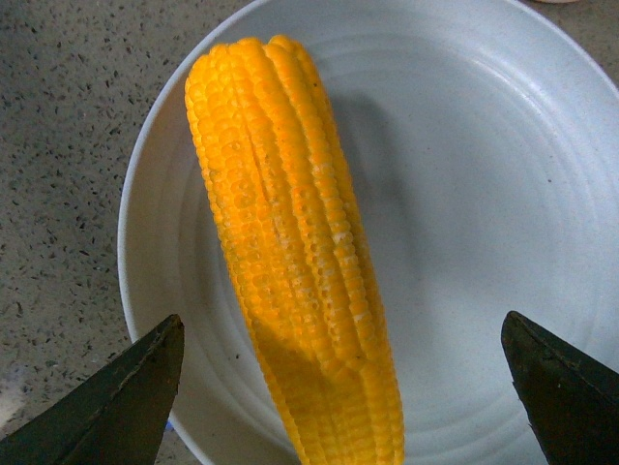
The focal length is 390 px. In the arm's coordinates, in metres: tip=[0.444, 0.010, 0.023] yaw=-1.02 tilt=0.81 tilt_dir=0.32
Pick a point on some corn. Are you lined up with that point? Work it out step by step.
Corn: pixel (276, 174)
Where the gripper would land, going straight down: (322, 325)
Offset right in the picture ≈ -0.017 m
Offset up in the picture ≈ 0.045 m
Picture right, in the arm's axes = (cos(yaw), sin(yaw)) = (cos(-1.02), sin(-1.02)) = (0.523, -0.852)
Picture up, in the arm's axes = (-sin(yaw), cos(yaw)) = (0.852, 0.523)
Move = offset right × picture right + offset up × picture up = -0.017 × (0.523, -0.852) + 0.045 × (0.852, 0.523) = (0.029, 0.038) m
Target = tip + move = (0.444, 0.010) + (0.029, 0.038) = (0.473, 0.048) m
Length of the move = √(0.029² + 0.038²) = 0.048 m
Lined up (within 0.02 m)? 0.048 ≥ 0.02, so no
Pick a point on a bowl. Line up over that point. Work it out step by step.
Bowl: pixel (478, 118)
Where the gripper would land, going straight down: (322, 325)
Offset right in the picture ≈ 0.084 m
Offset up in the picture ≈ 0.101 m
Picture right, in the arm's axes = (cos(yaw), sin(yaw)) = (cos(-1.02), sin(-1.02)) = (0.523, -0.852)
Picture up, in the arm's axes = (-sin(yaw), cos(yaw)) = (0.852, 0.523)
Move = offset right × picture right + offset up × picture up = 0.084 × (0.523, -0.852) + 0.101 × (0.852, 0.523) = (0.130, -0.019) m
Target = tip + move = (0.444, 0.010) + (0.130, -0.019) = (0.574, -0.009) m
Length of the move = √(0.130² + (-0.019)²) = 0.131 m
Lined up before moving (within 0.02 m)? 0.131 ≥ 0.02, so no
